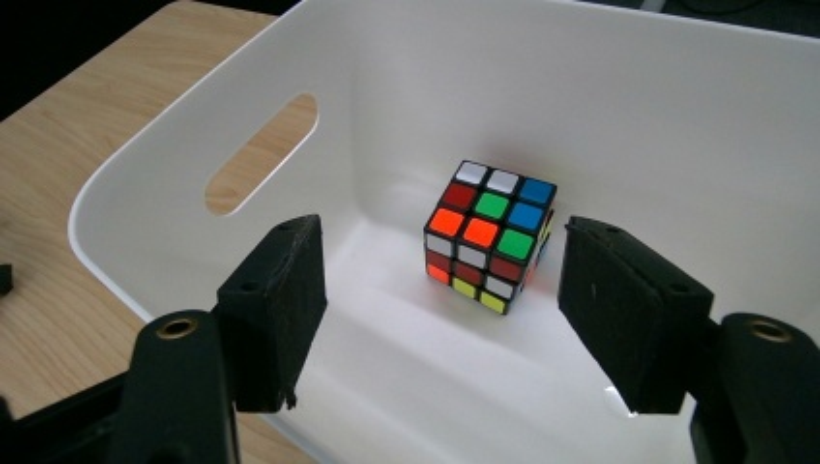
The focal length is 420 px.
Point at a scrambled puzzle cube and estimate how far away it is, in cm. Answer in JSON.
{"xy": [488, 227], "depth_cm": 21.7}
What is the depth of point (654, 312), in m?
0.070
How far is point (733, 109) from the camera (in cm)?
16.3
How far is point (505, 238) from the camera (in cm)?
21.2
